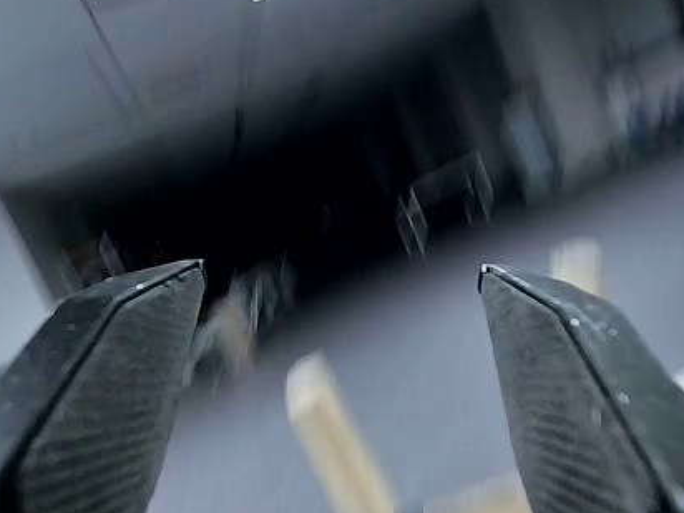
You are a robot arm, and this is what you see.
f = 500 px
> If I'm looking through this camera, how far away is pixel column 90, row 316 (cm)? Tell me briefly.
The depth of pixel column 90, row 316 is 6.7 cm.
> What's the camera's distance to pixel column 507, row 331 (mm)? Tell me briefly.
The distance between the lens and pixel column 507, row 331 is 87 mm.
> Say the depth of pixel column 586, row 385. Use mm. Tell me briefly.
The estimated depth of pixel column 586, row 385 from the camera is 61 mm.
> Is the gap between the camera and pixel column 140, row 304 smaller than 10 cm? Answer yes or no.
Yes.
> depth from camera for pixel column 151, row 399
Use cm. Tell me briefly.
The camera sees pixel column 151, row 399 at a depth of 7.8 cm.
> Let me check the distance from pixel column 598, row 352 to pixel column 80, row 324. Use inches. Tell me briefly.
From pixel column 598, row 352 to pixel column 80, row 324 it is 2.6 in.
